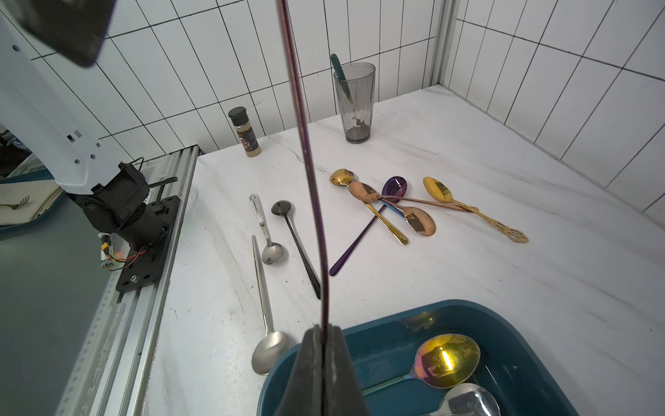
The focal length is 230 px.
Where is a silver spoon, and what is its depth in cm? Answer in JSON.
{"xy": [273, 252], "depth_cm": 37.4}
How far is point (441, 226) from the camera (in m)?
0.368
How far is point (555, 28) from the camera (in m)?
0.391
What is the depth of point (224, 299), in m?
0.355
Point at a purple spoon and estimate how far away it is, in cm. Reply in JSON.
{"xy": [396, 185], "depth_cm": 41.3}
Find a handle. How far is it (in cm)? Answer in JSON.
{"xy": [396, 231], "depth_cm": 37.1}
